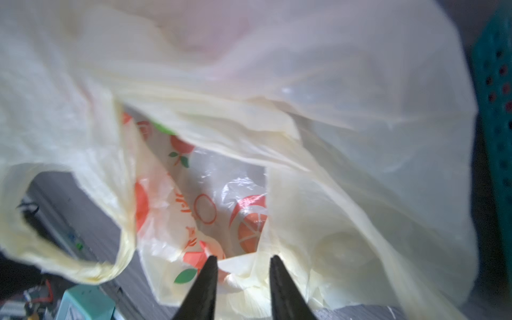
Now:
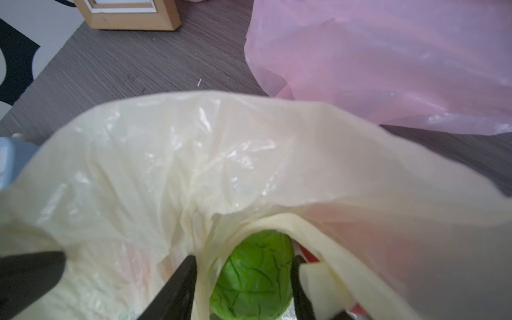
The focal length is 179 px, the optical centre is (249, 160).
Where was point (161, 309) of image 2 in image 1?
on the gripper
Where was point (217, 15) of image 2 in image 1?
out of view
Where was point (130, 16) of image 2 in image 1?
out of view
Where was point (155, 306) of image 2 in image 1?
on the gripper
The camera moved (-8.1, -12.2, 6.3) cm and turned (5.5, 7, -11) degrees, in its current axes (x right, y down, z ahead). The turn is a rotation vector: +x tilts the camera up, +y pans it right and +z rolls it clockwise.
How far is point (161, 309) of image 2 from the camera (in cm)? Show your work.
In image 1: it moves with the camera, so can't triangulate
Depth ≈ 6.1 cm
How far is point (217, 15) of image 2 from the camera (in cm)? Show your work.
In image 1: out of view, so can't triangulate
Depth ≈ 22.7 cm
